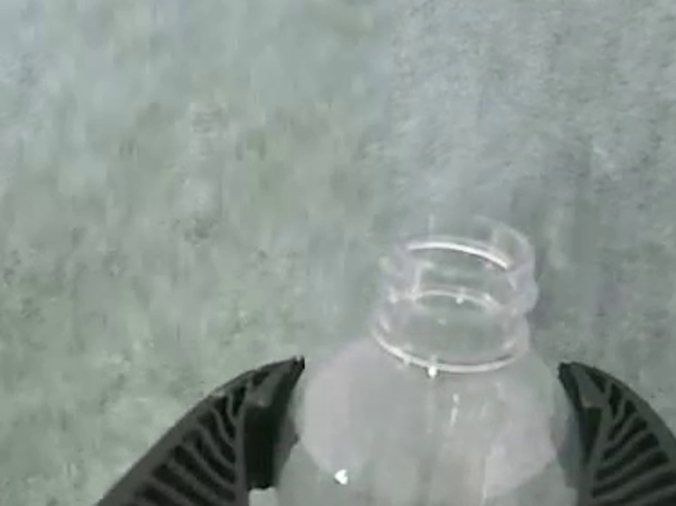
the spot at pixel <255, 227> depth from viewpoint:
25 cm.
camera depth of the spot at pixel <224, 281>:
25 cm.
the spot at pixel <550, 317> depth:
21 cm.
